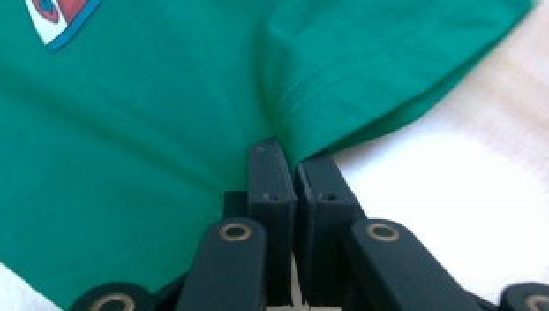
Query: Need the camera-distance difference: the spot at pixel (73, 30) minus the spot at pixel (371, 145).
Result: 3.1cm
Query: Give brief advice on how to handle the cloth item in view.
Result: Grip the edge firmly, move slowly and smooth out wrinkles
Query: In this picture, how far from the camera is the shirt near (142, 96)?
Result: 14.3cm
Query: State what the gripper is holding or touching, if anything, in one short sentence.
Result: The gripper is pinching the edge of a green piece of cloth.
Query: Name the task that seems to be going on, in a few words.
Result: Handling or folding a garment
